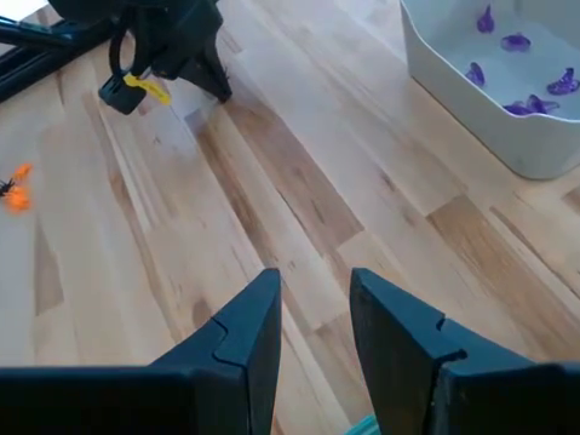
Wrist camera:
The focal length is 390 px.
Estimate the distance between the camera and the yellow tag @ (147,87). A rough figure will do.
15 inches
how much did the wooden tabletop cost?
can't tell the price of the tabletop from a photo.
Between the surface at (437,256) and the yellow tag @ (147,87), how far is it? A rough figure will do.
12 inches
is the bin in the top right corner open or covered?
open, no lid on it
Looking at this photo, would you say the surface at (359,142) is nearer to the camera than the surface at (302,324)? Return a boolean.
false
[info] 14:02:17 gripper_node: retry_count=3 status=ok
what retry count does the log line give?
3
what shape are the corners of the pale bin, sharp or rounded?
rounded
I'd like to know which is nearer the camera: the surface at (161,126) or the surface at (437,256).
the surface at (437,256)
